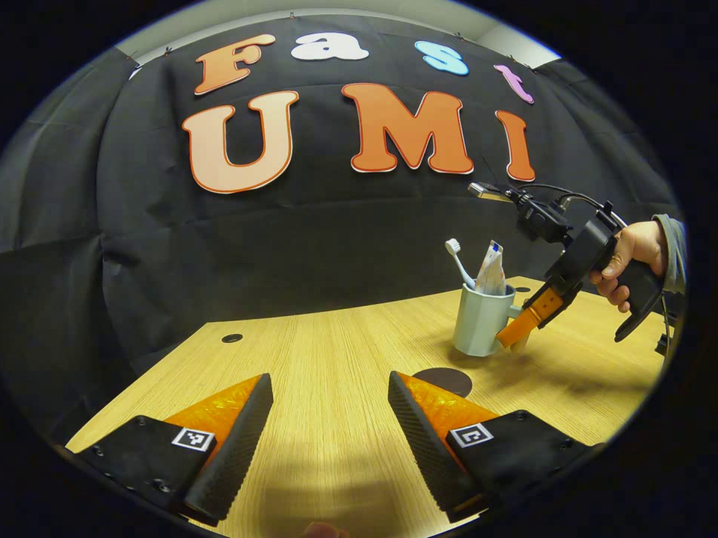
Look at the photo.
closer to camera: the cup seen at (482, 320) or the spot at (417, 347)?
the cup seen at (482, 320)
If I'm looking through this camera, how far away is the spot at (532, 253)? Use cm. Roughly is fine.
71 cm
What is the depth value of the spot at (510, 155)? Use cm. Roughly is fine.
60 cm
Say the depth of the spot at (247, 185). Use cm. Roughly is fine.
47 cm
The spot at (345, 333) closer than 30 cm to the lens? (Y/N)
N
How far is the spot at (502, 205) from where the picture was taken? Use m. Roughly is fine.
0.66 m
